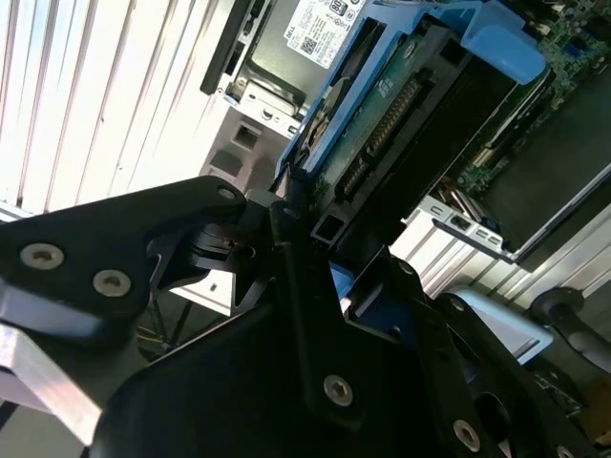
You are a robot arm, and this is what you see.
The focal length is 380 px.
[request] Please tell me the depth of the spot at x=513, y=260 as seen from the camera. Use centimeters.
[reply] 37.9 cm
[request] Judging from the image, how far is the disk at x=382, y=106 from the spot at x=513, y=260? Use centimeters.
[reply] 33.0 cm
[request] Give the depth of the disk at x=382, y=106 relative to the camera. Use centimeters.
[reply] 11.5 cm
